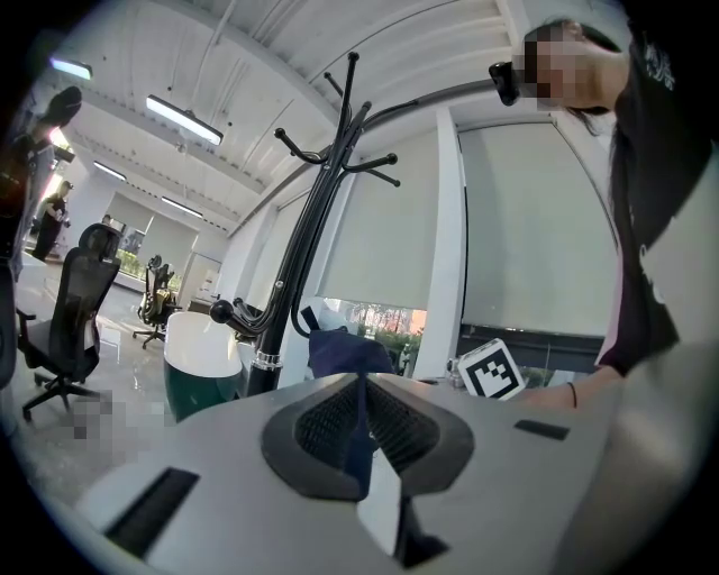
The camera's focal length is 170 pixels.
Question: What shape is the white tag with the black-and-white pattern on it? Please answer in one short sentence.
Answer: It is a square with rounded corners.

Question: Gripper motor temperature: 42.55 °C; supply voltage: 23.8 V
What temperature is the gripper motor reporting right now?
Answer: 42.55 °C

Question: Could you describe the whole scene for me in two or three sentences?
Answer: This is a fisheye view of a bright, office-like room with a shiny floor, a white ceiling with strip lights, and large windows with pale blinds. A black stand with curved hooks rises in the middle, with mesh-backed office chairs off to the left. A person in a dark shirt is close by on the right, and other people are on the left side of the room.

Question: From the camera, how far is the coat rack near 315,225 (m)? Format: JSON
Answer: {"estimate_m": 0.28}

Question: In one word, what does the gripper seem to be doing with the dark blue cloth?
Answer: Grasping

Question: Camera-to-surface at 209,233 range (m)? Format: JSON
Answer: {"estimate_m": 3.88}

